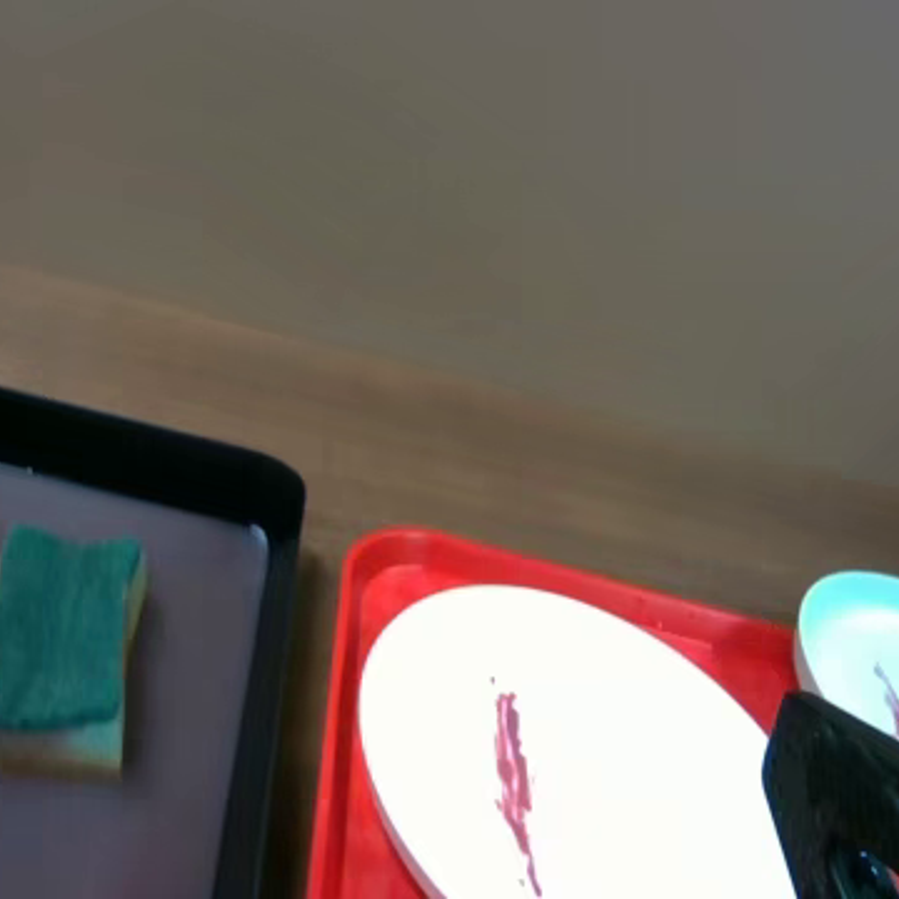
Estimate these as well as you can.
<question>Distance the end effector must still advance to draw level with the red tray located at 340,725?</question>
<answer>154 mm</answer>
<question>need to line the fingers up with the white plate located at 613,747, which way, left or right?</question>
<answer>right</answer>
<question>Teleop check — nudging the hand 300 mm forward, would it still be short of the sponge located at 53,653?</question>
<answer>no</answer>
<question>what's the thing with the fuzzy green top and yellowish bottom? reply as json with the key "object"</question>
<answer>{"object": "sponge"}</answer>
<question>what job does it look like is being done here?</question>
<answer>probably cleaning dirty dishes</answer>
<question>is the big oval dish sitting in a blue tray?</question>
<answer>no, the tray is red</answer>
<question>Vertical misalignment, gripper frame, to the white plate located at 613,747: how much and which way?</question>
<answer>down by 189 mm</answer>
